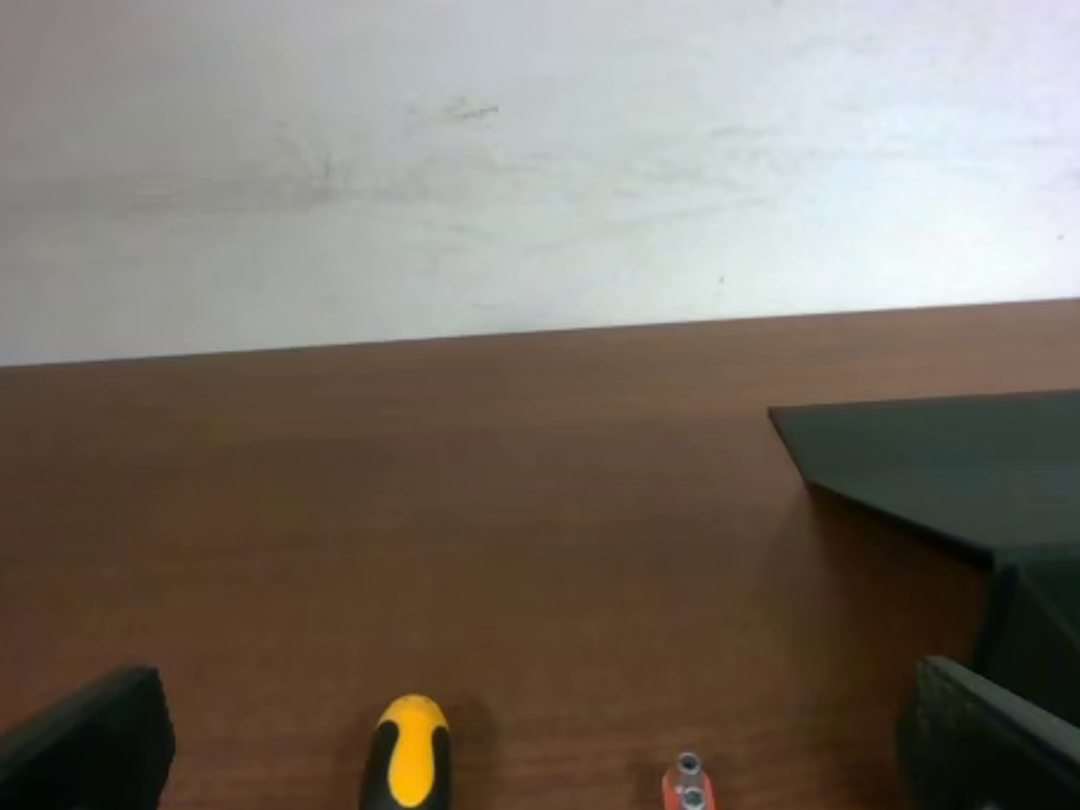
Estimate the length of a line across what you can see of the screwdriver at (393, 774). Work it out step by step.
Actual size ≈ 2.8 cm
Edge pixels: (364, 774), (449, 774)
Size in the image = 449 - 364 = 85 px
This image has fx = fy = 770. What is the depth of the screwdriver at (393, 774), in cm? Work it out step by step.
Depth = focal length × actual size / size in the image = 770 × 2.8 / 85 = 25.4 cm
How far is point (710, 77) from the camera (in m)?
0.534
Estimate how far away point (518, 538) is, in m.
0.395
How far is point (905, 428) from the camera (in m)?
0.467
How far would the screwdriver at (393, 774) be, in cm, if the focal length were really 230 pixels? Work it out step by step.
Depth = focal length × actual size / size in the image = 230 × 2.8 / 85 = 7.6 cm
